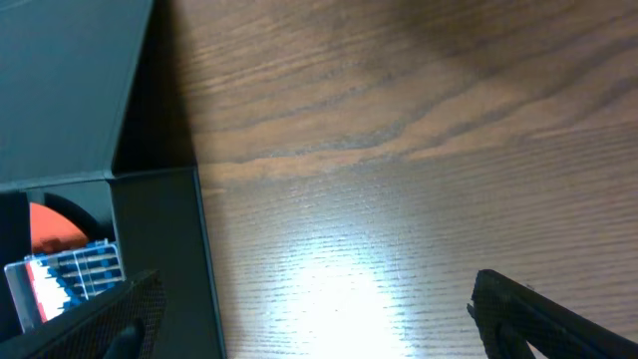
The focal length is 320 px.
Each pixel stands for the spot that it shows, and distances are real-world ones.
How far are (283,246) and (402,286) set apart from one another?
0.092 meters

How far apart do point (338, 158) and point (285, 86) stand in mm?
65

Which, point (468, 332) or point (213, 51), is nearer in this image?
point (468, 332)

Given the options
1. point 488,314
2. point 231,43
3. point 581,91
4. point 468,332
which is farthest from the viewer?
point 231,43

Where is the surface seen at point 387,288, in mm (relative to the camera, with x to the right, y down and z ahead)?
(51, 80, 233)

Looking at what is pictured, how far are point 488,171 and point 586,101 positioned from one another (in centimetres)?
6.6

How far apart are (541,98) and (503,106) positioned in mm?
21

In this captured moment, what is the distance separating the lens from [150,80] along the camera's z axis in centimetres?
26.6

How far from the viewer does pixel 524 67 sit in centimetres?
19.4

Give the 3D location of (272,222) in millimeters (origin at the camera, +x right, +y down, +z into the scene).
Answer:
(-34, 35, 251)

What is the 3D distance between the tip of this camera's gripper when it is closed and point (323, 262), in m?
0.152

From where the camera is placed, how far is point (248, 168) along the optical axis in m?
0.251

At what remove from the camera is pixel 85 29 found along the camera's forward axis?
249 mm

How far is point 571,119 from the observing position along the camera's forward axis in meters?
0.191

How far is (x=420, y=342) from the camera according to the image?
9.11 inches

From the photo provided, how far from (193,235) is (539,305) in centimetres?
23.9

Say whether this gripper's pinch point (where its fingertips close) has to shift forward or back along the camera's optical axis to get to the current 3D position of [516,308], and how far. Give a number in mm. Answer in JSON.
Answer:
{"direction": "back", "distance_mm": 20}

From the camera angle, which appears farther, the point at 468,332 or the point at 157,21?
the point at 157,21

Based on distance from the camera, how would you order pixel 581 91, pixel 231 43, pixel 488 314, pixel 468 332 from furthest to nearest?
pixel 231 43 → pixel 468 332 → pixel 581 91 → pixel 488 314

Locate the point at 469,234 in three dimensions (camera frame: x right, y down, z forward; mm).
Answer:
(102, 38, 214)

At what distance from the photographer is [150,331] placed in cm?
8.7

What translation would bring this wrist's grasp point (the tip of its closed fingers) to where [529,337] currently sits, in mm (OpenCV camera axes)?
(47, 0, -24)

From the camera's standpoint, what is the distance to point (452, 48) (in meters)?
0.204

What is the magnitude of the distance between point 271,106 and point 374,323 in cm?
17.8

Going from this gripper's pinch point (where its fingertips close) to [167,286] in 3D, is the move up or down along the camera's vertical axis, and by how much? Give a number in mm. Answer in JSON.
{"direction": "down", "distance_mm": 41}

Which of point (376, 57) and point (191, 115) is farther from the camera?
point (191, 115)

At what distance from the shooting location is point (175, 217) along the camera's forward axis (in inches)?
9.54
